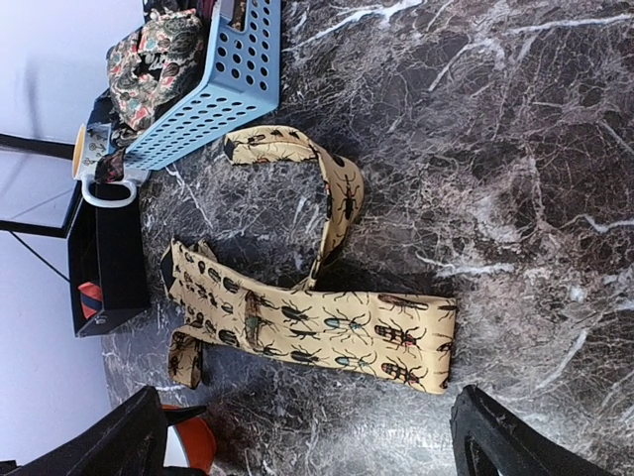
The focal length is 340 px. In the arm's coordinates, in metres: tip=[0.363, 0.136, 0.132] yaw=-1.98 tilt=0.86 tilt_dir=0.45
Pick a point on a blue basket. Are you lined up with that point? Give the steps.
Blue basket: pixel (236, 91)
Where the gripper would land if it went straight down: (435, 343)
Error right in the image ≈ -0.135 m
Error up in the image ≈ 0.179 m
Image right, in the arm's axes = (cos(yaw), sin(yaw)) = (cos(-1.98), sin(-1.98)) = (-0.398, -0.917)
Image up, in the arm's axes = (-sin(yaw), cos(yaw)) = (0.917, -0.398)
Move = error right × image right + error up × image up = -0.135 × (-0.398, -0.917) + 0.179 × (0.917, -0.398) = (0.218, 0.053) m
Target = tip + move = (0.363, 0.136) + (0.218, 0.053) = (0.581, 0.189) m
Length of the move = √(0.218² + 0.053²) = 0.224 m
Lined up (within 0.02 m)? 0.224 ≥ 0.02, so no
